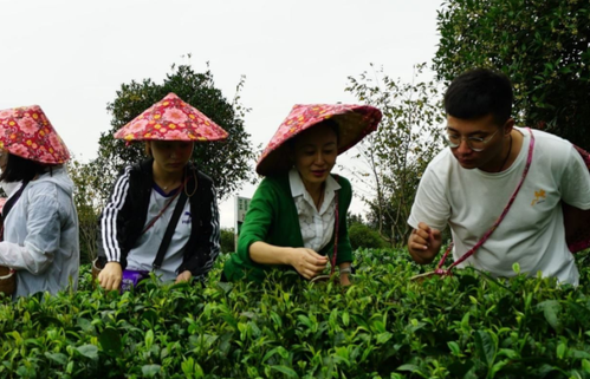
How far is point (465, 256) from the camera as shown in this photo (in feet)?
11.2

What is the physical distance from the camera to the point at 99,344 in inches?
76.0

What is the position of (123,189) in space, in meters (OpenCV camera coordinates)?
(-1.01, 0.00, 3.80)

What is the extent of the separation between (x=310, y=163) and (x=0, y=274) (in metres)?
2.35

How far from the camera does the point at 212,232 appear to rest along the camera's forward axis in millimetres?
4040

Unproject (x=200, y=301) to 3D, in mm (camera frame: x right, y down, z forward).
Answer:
(-408, 484, 2773)

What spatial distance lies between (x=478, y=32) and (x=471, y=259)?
5490 mm

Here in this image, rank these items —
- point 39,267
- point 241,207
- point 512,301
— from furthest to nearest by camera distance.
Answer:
point 241,207, point 39,267, point 512,301

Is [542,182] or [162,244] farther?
[162,244]

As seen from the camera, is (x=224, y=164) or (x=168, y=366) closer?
(x=168, y=366)

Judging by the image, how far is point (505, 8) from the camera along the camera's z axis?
780cm

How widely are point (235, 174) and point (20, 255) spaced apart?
16.6 meters

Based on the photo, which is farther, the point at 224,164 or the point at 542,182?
the point at 224,164

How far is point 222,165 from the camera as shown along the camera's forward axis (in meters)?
20.1

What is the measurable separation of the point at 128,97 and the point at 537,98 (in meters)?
14.7

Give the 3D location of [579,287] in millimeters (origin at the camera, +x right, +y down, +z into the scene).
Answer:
(1141, 394, 2622)

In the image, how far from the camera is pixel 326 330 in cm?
211

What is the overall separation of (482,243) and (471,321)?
1.28 metres

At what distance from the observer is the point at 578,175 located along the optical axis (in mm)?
3241

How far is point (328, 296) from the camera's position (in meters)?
2.63

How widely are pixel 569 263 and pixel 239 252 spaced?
166cm

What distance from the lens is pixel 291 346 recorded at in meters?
2.00

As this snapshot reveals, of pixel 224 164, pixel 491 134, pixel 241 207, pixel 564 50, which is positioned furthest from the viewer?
pixel 224 164
